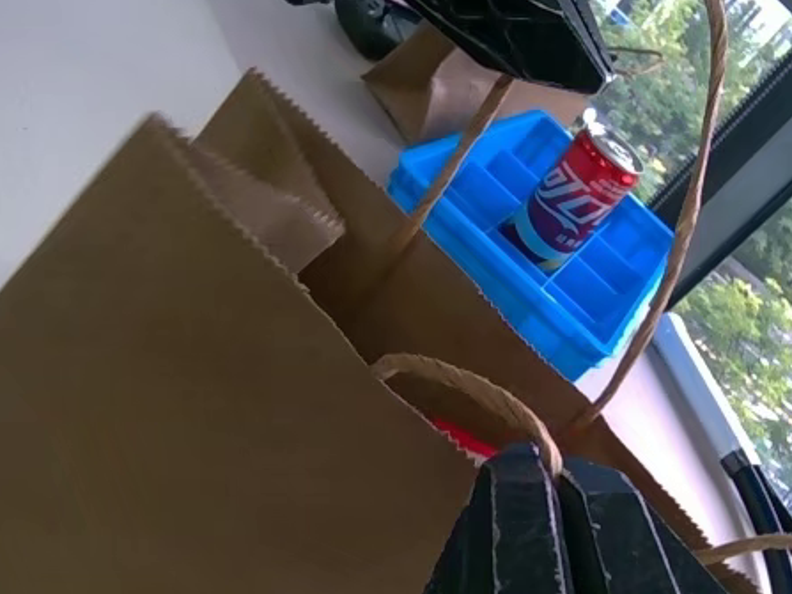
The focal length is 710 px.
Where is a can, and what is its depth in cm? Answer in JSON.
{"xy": [567, 188], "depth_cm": 47.9}
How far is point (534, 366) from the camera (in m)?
0.198
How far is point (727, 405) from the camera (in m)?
0.595
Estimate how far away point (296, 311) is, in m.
0.104
